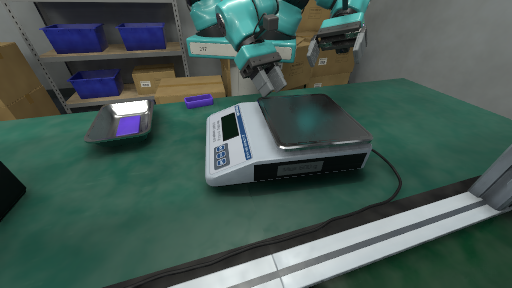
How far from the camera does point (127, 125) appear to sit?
0.425m

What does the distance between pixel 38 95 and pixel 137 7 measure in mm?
1205

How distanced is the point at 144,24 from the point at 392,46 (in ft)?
7.917

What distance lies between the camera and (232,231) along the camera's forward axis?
0.835 feet

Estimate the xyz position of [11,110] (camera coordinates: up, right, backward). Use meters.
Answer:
(0.235, -1.714, -1.431)

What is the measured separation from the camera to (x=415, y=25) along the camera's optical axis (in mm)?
1682

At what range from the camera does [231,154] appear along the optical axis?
12.19 inches

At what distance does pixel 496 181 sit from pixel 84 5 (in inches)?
114.32

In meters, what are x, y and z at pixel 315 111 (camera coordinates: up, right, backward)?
(0.060, 0.109, -0.375)

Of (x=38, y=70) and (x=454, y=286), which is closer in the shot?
(x=454, y=286)

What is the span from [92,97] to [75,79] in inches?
8.64

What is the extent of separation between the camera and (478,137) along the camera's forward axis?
17.12 inches

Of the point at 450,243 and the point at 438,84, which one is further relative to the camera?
the point at 438,84

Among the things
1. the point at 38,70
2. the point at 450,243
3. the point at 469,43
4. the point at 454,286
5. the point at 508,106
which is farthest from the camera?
the point at 38,70

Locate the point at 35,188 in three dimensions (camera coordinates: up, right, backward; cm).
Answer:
(-6.6, -32.8, -30.4)

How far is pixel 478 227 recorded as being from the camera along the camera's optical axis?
0.887ft

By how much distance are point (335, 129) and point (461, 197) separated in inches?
8.09

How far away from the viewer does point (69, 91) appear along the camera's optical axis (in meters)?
2.285

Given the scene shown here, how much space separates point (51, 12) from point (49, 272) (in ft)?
8.989

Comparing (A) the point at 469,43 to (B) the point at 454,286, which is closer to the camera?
(B) the point at 454,286

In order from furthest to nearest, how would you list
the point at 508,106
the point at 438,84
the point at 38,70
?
the point at 38,70 → the point at 438,84 → the point at 508,106

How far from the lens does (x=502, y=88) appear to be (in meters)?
1.268

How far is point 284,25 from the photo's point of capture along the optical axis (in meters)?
0.852
